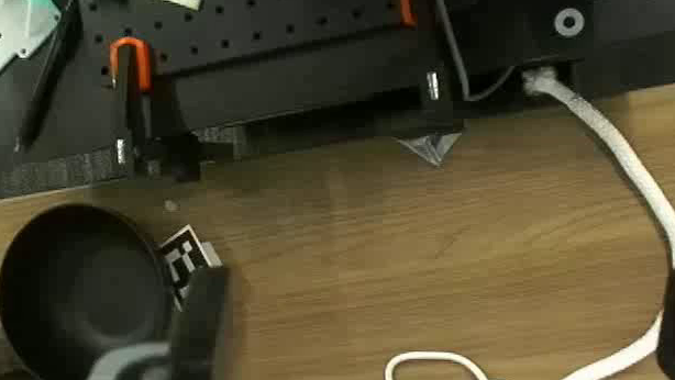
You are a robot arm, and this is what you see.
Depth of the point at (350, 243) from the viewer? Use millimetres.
I'd say 727mm.

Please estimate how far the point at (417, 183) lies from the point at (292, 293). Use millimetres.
Roughly 153mm in a straight line.

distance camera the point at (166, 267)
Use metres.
Its depth is about 0.743m.

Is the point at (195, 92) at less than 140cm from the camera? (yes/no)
yes

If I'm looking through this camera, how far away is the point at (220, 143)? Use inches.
Roughly 29.3in.

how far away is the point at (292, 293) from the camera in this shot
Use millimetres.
I'd say 741mm.

